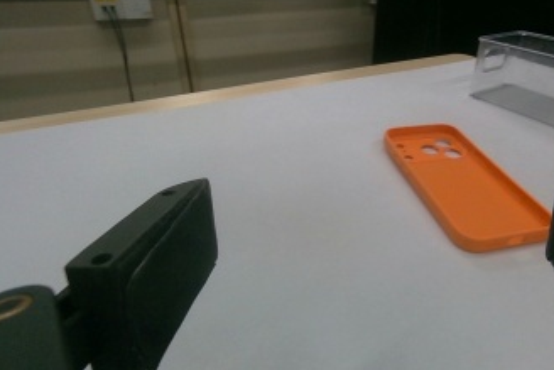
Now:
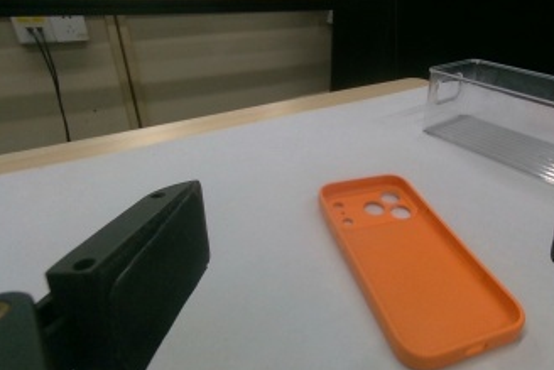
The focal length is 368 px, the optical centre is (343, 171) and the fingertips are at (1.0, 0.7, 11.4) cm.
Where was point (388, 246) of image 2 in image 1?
[443, 175]
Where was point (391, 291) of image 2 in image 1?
[446, 203]
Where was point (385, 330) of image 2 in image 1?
[444, 223]
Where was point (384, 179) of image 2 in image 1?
[439, 128]
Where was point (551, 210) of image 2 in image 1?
out of view
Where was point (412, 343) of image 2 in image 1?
[466, 230]
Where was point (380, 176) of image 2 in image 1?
[437, 125]
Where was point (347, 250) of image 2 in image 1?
[411, 174]
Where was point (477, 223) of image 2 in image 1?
[519, 165]
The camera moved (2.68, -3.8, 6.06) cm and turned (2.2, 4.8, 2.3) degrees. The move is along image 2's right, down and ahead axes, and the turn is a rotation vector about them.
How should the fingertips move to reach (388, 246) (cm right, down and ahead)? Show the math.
In image 1: (443, 175)
Lens distortion: small
Without the rotation = (443, 175) rotated by (-2.2, -4.8, -2.3) degrees = (411, 186)
Parallax in y = 186 - 246 = -60 px
Pixels from centre = 186 - 171 = 15 px
Depth = (focal length × move down - pixels from centre × move ahead) / parallax = (368 × (-3.8) - 15 × 6.06) / (-60) = (-1398.4 - 90.9) / (-60) = -1489.3 / (-60) = 24.8 cm
Right of the camera = (x - centre x) × depth / focal length = (388 - 343) × 24.8 / 368 = 3.0 cm
Down from the camera = (y - centre y) × depth / focal length = (246 - 171) × 24.8 / 368 = 5.1 cm
From the fingertips = (right, down, depth) - fingertips = (3.0, 5.1, 24.8) - (1.0, 0.7, 11.4) = (2.0, 4.4, 13.4) cm
Between the fingers? no
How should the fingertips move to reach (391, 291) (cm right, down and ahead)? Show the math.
In image 1: (446, 203)
Lens distortion: small
Without the rotation = (446, 203) rotated by (-2.2, -4.8, -2.3) degrees = (415, 213)
Parallax in y = 213 - 291 = -78 px
Pixels from centre = 213 - 171 = 42 px
Depth = (focal length × move down - pixels from centre × move ahead) / parallax = (368 × (-3.8) - 42 × 6.06) / (-78) = (-1398.4 - 254.52) / (-78) = -1652.92 / (-78) = 21.2 cm
Right of the camera = (x - centre x) × depth / focal length = (391 - 343) × 21.2 / 368 = 2.8 cm
Down from the camera = (y - centre y) × depth / focal length = (291 - 171) × 21.2 / 368 = 6.9 cm
From the fingertips = (right, down, depth) - fingertips = (2.8, 6.9, 21.2) - (1.0, 0.7, 11.4) = (1.8, 6.2, 9.8) cm
Between the fingers? no
